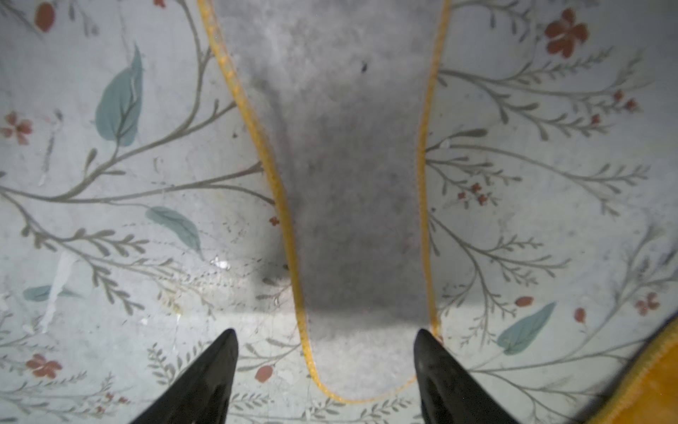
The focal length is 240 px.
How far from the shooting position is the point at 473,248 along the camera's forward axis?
0.105m

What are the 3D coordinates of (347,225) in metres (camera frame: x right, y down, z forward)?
(0.008, 0.007, 0.100)

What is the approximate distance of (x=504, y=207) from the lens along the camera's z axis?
0.100m

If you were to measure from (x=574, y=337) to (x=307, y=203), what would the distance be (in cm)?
14.7

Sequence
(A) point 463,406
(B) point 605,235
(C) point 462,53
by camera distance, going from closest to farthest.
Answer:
1. (A) point 463,406
2. (C) point 462,53
3. (B) point 605,235

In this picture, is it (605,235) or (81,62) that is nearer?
(81,62)

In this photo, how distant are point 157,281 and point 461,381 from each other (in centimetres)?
11.8

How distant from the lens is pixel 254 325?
0.110 m

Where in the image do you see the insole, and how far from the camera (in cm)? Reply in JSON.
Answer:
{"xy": [348, 184], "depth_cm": 9.5}

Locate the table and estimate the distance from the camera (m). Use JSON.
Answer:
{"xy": [110, 239], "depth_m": 0.097}

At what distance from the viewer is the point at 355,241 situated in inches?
4.00

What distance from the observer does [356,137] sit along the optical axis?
0.298 ft

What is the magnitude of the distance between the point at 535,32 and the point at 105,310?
0.200 meters

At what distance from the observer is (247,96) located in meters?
0.086

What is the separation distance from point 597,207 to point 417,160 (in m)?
0.082

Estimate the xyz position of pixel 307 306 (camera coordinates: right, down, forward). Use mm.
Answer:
(-10, 42, 109)

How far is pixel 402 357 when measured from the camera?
11.8 cm

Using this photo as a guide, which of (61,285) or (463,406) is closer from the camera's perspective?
(463,406)

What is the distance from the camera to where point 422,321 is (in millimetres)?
113
